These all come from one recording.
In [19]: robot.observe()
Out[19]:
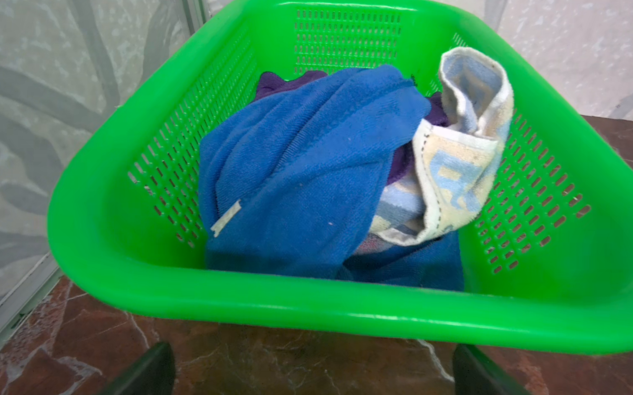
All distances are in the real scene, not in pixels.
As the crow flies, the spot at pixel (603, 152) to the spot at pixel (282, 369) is 8 inches.
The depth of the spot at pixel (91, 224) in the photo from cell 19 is 4 inches.
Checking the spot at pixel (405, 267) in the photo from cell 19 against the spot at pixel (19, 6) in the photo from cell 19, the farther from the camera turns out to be the spot at pixel (19, 6) in the photo from cell 19.
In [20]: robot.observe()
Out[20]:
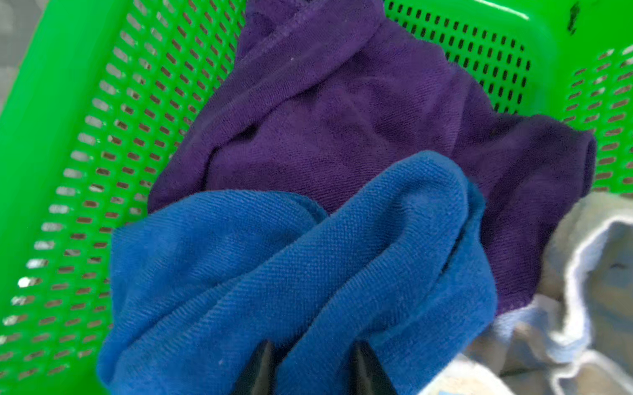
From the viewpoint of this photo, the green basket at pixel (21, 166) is 4 inches away.
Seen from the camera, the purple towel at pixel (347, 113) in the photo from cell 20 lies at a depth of 6 inches.
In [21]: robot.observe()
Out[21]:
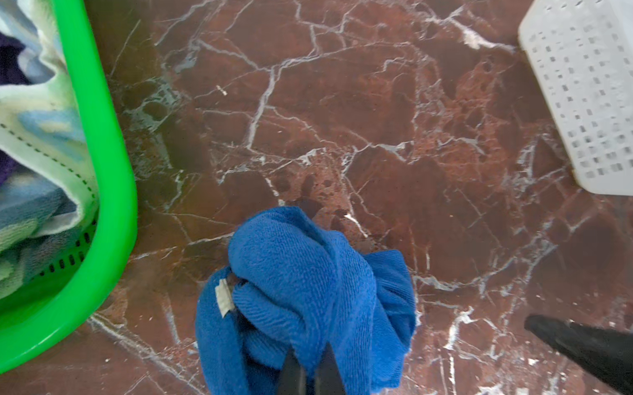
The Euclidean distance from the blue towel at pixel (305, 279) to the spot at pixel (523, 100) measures 14 inches.
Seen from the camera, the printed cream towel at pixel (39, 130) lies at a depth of 7 inches.
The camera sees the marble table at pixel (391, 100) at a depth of 11 inches.
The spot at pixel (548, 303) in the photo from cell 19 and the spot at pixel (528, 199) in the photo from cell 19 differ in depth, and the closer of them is the spot at pixel (548, 303) in the photo from cell 19.
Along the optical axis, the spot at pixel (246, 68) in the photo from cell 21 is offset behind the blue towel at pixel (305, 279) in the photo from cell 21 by 7 inches.
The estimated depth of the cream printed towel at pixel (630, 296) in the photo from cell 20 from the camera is 4 inches.
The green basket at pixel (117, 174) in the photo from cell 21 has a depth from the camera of 5 inches.
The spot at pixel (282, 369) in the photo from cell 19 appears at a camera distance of 6 inches.
